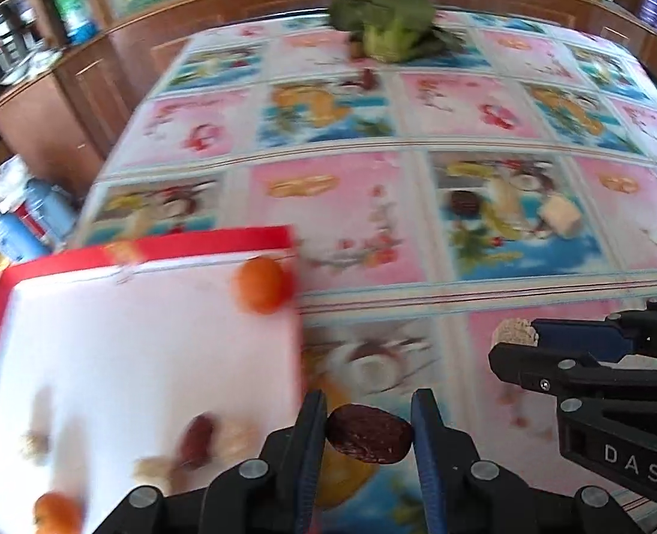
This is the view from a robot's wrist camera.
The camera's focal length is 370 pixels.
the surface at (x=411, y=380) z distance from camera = 0.190 metres
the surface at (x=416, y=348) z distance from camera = 0.200 metres
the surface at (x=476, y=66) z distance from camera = 0.385 metres
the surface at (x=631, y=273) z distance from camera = 0.210 metres
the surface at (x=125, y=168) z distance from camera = 0.317 metres
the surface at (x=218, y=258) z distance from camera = 0.241 metres
